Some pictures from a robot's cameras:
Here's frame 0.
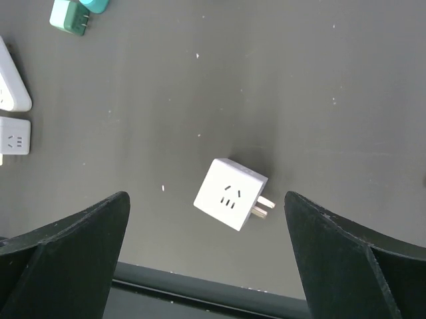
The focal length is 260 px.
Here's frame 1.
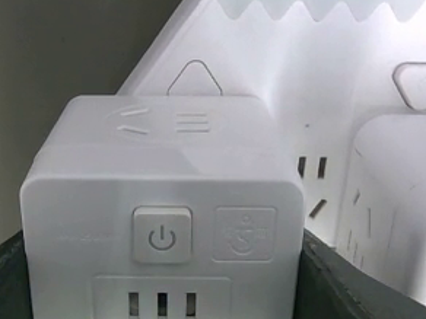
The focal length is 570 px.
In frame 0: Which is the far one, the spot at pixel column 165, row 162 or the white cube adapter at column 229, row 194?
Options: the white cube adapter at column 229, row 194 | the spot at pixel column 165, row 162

the spot at pixel column 165, row 162

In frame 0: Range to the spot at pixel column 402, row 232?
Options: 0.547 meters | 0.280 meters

0.280 meters

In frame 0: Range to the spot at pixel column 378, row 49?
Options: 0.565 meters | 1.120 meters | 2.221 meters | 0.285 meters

0.285 meters

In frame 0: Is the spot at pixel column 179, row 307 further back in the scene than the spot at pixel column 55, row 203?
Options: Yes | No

No

